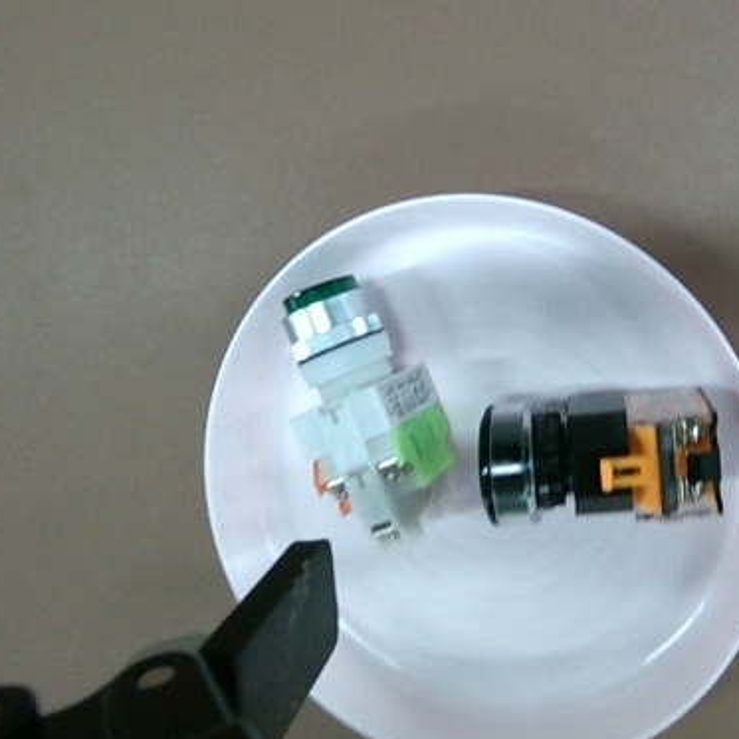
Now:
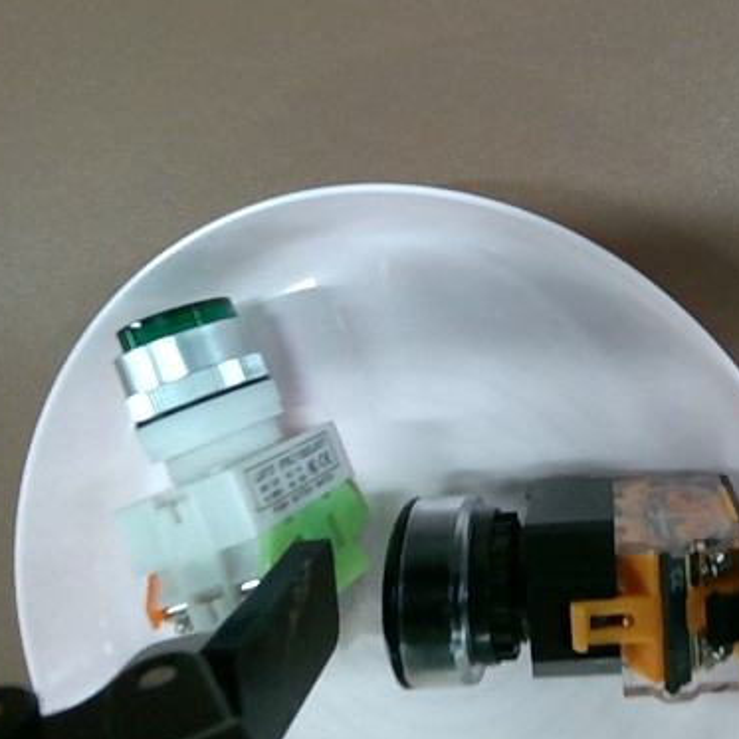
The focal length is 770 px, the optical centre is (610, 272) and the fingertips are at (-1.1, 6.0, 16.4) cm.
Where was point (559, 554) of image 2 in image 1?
[592, 430]
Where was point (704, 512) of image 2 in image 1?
[685, 406]
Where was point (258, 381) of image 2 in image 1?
[377, 332]
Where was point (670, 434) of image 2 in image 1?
[663, 362]
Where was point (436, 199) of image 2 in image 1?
[497, 203]
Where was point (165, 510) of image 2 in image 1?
[327, 415]
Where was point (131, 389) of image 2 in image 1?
[295, 338]
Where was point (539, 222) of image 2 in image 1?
[571, 218]
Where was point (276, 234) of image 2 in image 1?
[384, 231]
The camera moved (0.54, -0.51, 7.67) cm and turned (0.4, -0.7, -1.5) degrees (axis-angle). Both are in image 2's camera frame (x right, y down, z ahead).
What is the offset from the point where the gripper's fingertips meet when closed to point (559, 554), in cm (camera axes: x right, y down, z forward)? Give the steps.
Match in image 1: (592, 430)
Lens distortion: small
Without the rotation = (592, 430) rotated by (-0.4, 0.7, 1.5) degrees = (597, 435)
Shift in y = 435 - 554 = -119 px
Pixels from centre = 435 - 272 = 163 px
Depth = (focal length · move down - pixels from centre · move ahead) / shift = (770 · (-0.51) - 163 · 7.67) / (-119) = (-392.7 - 1250.21) / (-119) = -1642.91 / (-119) = 13.8 cm
Right of the camera = (x - centre x) · depth / focal length = (559 - 610) · 13.8 / 770 = -0.9 cm
Down from the camera = (y - centre y) · depth / focal length = (554 - 272) · 13.8 / 770 = 5.1 cm
Offset = (right, down, depth) - fingertips = (-0.9, 5.1, 13.8) - (-1.1, 6.0, 16.4) = (0.2, -0.9, -2.6) cm
Is that point where the fingertips would close? maybe
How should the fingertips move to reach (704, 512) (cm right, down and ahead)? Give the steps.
Match in image 1: (685, 406)
Lens distortion: small
Without the rotation = (685, 406) rotated by (-0.4, 0.7, 1.5) degrees = (691, 414)
Shift in y = 414 - 512 = -98 px
Pixels from centre = 414 - 272 = 142 px
Depth = (focal length · move down - pixels from centre · move ahead) / shift = (770 · (-0.51) - 142 · 7.67) / (-98) = (-392.7 - 1089.14) / (-98) = -1481.84 / (-98) = 15.1 cm
Right of the camera = (x - centre x) · depth / focal length = (704 - 610) · 15.1 / 770 = 1.8 cm
Down from the camera = (y - centre y) · depth / focal length = (512 - 272) · 15.1 / 770 = 4.7 cm
Offset = (right, down, depth) - fingertips = (1.8, 4.7, 15.1) - (-1.1, 6.0, 16.4) = (2.9, -1.3, -1.3) cm
Is that point where the fingertips would close? maybe
